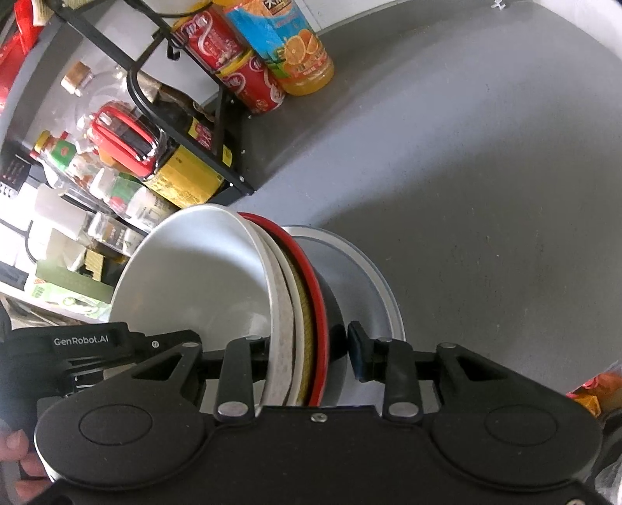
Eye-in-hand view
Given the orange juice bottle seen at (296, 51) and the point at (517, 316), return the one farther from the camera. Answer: orange juice bottle seen at (296, 51)
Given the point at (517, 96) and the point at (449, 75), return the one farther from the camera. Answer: point at (449, 75)
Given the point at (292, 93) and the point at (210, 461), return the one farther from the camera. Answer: point at (292, 93)
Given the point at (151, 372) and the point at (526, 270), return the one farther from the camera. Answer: point at (526, 270)
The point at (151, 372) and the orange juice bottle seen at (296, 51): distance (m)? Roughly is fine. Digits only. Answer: 0.36
